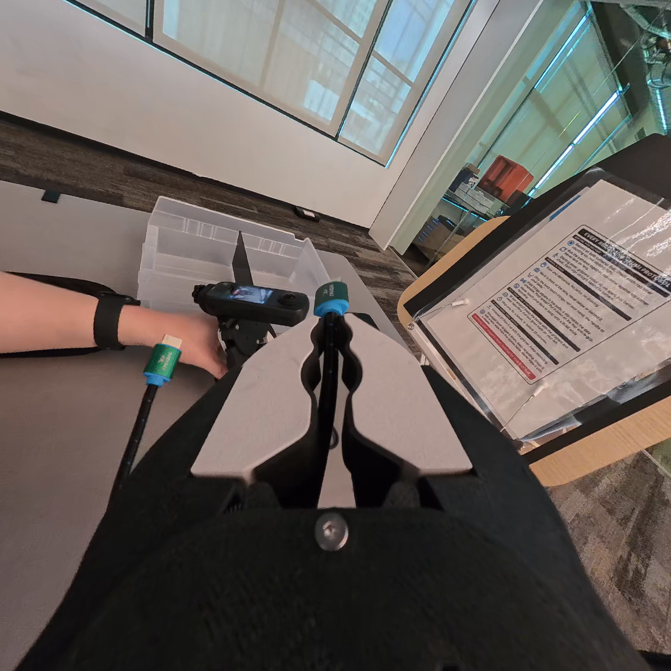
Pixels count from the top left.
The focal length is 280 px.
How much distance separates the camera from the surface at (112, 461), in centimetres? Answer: It's about 28.0 centimetres away.
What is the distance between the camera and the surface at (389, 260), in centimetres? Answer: Close to 335.7 centimetres.
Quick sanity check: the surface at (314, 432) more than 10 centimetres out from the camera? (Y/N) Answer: N.
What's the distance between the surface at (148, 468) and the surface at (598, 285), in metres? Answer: Close to 0.462 metres.
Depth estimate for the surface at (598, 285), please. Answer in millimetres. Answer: Maybe 340 millimetres.
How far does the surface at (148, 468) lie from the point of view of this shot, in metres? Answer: Maybe 0.065 metres.
